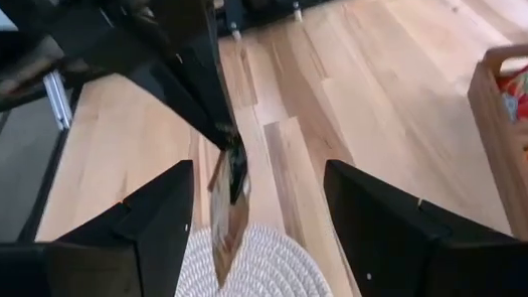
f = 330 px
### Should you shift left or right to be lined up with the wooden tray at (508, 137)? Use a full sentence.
The lateral correction needed for the wooden tray at (508, 137) is to the right.

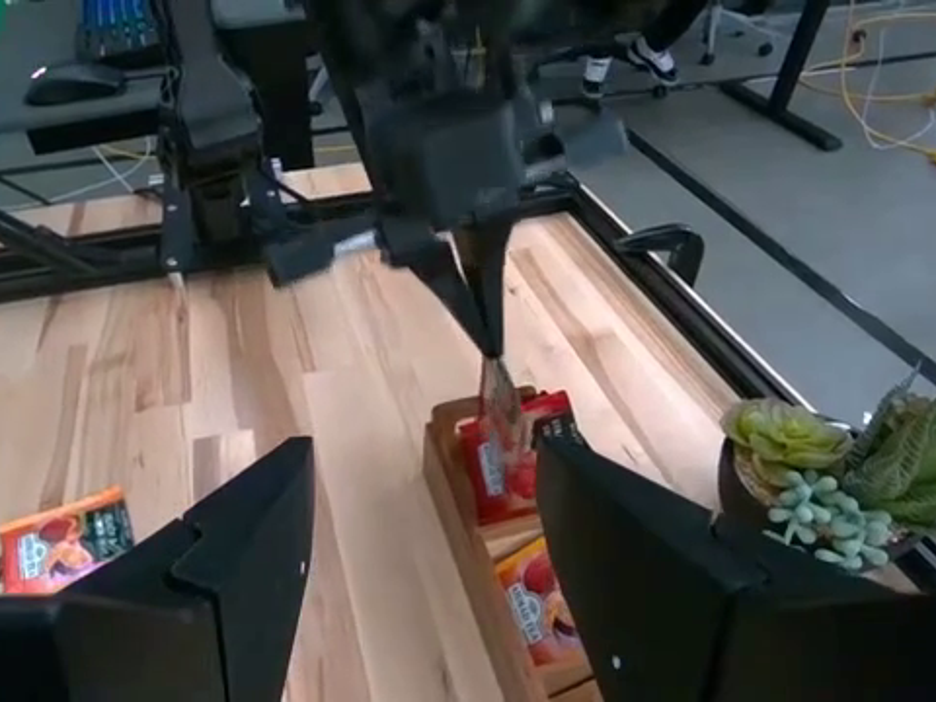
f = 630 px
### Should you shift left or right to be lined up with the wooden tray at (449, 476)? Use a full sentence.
The lateral correction needed for the wooden tray at (449, 476) is to the right.

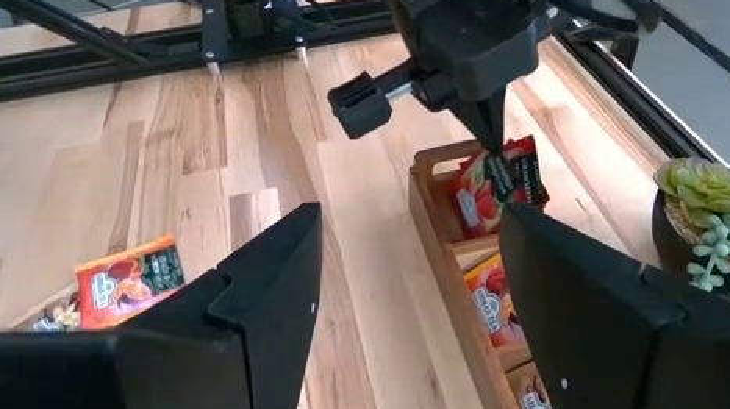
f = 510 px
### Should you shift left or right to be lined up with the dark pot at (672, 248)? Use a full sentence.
The lateral correction needed for the dark pot at (672, 248) is to the right.

